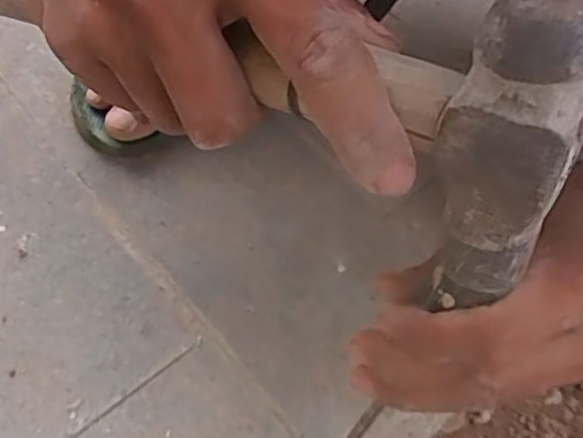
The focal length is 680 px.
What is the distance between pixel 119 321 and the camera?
1.377 ft

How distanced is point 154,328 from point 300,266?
0.105 metres

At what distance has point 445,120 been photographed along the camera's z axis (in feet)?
0.576

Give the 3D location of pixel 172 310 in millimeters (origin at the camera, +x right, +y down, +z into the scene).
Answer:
(-75, 58, 429)

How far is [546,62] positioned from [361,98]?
4.3 cm

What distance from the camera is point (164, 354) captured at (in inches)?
16.28

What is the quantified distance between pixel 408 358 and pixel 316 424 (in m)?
0.172

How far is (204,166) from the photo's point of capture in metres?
0.482

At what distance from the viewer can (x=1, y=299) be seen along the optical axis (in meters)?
0.412

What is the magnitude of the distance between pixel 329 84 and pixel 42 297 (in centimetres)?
30.8

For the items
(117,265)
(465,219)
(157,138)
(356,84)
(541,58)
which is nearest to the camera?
(541,58)

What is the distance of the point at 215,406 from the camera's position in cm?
40.1

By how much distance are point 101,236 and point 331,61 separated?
12.24 inches

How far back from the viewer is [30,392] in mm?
389

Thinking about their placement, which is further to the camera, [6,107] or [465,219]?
[6,107]

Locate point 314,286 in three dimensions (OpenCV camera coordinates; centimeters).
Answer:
(1.4, 4.4, 45.3)

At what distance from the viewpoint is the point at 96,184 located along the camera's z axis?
0.465 m

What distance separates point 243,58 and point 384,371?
0.129 meters

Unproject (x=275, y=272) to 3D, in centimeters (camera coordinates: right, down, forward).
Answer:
(-1.1, 3.5, 45.3)

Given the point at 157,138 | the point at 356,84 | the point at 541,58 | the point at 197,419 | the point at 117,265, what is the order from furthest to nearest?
the point at 157,138 > the point at 117,265 > the point at 197,419 > the point at 356,84 > the point at 541,58

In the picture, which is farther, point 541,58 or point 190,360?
point 190,360

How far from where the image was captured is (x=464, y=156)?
178 mm
